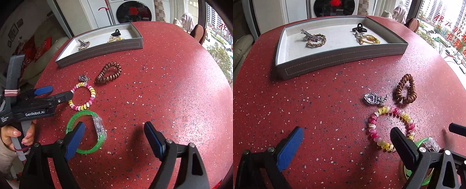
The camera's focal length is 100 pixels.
straight-line distance the silver heart charm at (373, 98) to the grey tray at (339, 58): 9.0 centimeters
distance from camera to the grey tray at (339, 58): 17.2 centimeters
viewer distance to the surface at (385, 109): 13.4 centimeters
